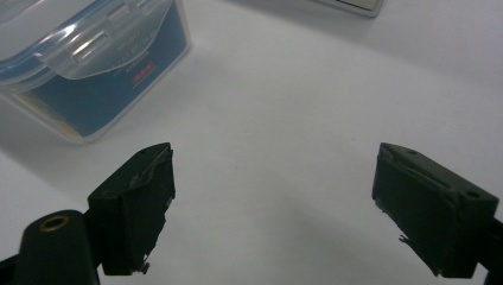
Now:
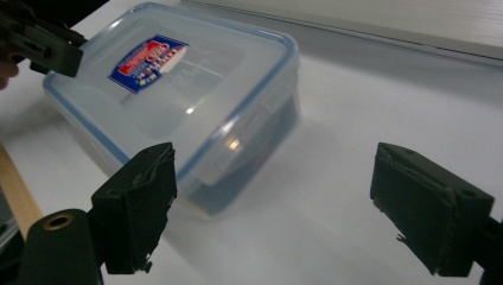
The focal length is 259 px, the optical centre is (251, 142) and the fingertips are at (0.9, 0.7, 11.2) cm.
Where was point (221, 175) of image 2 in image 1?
[83, 70]
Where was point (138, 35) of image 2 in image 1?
out of view
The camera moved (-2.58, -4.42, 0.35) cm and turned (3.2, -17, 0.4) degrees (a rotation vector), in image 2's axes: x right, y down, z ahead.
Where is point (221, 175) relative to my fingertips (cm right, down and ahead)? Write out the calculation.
Same point in image 1: (83, 70)
Lens distortion: small
With the camera's turn undone = (83, 70) rotated by (-3.2, 17, -0.4) degrees = (178, 94)
Parallax in y = 94 - 175 = -81 px
Pixels from centre = 94 - 142 = -48 px
Depth = (focal length * move down - pixels from centre * move ahead) / parallax = (259 * (-4.42) - (-48) * 0.35) / (-81) = (-1144.78 - (-16.8)) / (-81) = -1127.98 / (-81) = 13.9 cm
Right of the camera = (x - centre x) * depth / focal length = (221 - 251) * 13.9 / 259 = -1.6 cm
Down from the camera = (y - centre y) * depth / focal length = (175 - 142) * 13.9 / 259 = 1.8 cm
Offset = (right, down, depth) - fingertips = (-1.6, 1.8, 13.9) - (0.9, 0.7, 11.2) = (-2.5, 1.1, 2.7) cm
Between the fingers? no
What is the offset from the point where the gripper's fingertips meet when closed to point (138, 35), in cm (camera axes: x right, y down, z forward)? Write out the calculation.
Same point in image 1: out of view, so can't triangulate
Depth by eye ≈ 21.0 cm
Right of the camera = (x - centre x) * depth / focal length = (138 - 251) * 21.0 / 259 = -9.2 cm
Down from the camera = (y - centre y) * depth / focal length = (35 - 142) * 21.0 / 259 = -8.7 cm
Offset = (right, down, depth) - fingertips = (-9.2, -8.7, 21.0) - (0.9, 0.7, 11.2) = (-10.1, -9.4, 9.8) cm
Between the fingers? no
